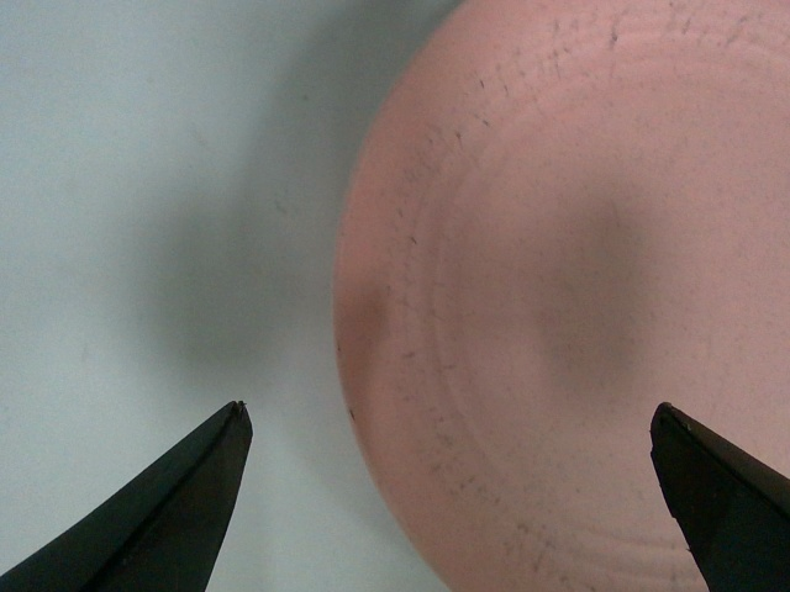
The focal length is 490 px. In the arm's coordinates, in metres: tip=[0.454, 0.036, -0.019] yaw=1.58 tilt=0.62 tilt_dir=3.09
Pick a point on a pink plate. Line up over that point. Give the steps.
Pink plate: pixel (563, 249)
Where the gripper would land: (415, 389)
Offset right in the image ≈ 0.046 m
Offset up in the image ≈ 0.045 m
Image right, in the arm's axes = (cos(yaw), sin(yaw)) = (cos(1.58), sin(1.58)) = (-0.009, 1.000)
Image up, in the arm's axes = (-sin(yaw), cos(yaw)) = (-1.000, -0.009)
Move = offset right × image right + offset up × image up = 0.046 × (-0.009, 1.000) + 0.045 × (-1.000, -0.009) = (-0.045, 0.046) m
Goal = tip + move = (0.454, 0.036) + (-0.045, 0.046) = (0.409, 0.082) m
Length of the move = √((-0.045)² + 0.046²) = 0.064 m
Already lined up (within 0.02 m)? 0.064 ≥ 0.02, so no
